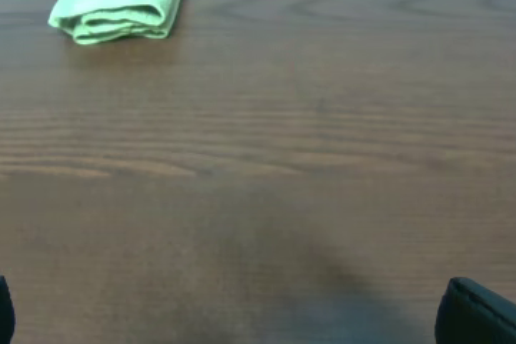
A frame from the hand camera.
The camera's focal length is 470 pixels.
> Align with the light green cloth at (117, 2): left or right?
Left, no doubt.
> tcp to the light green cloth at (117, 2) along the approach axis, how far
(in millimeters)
About 399 mm along the axis.
